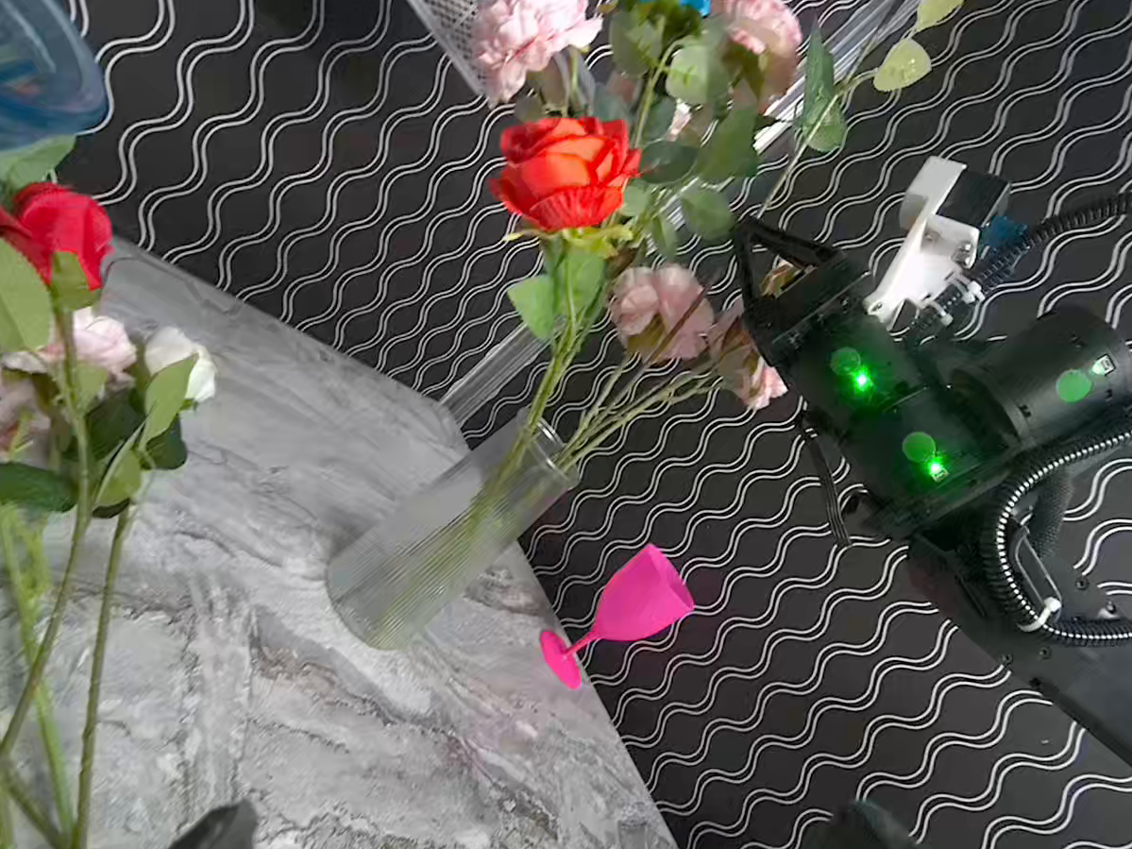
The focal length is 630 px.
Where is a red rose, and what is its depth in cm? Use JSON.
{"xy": [576, 161], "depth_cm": 33.3}
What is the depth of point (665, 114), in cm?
40.3
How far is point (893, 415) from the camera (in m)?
0.340
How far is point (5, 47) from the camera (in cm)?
17.7
